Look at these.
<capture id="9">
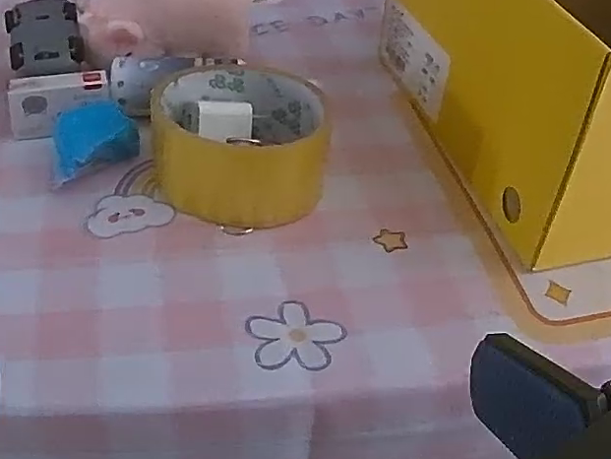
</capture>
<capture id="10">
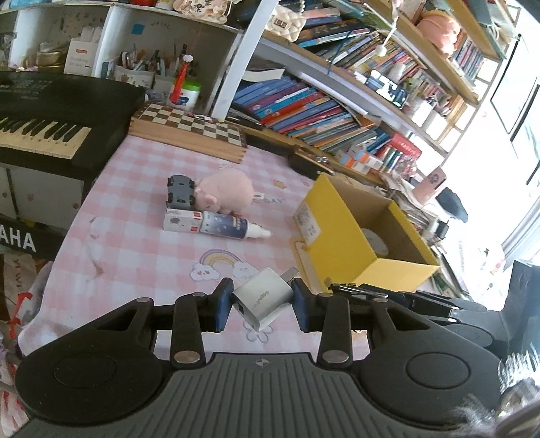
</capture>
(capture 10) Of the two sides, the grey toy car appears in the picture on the left.
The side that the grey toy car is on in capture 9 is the left.
